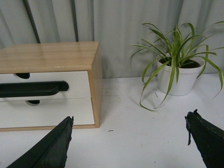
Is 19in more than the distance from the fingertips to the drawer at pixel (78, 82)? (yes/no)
yes

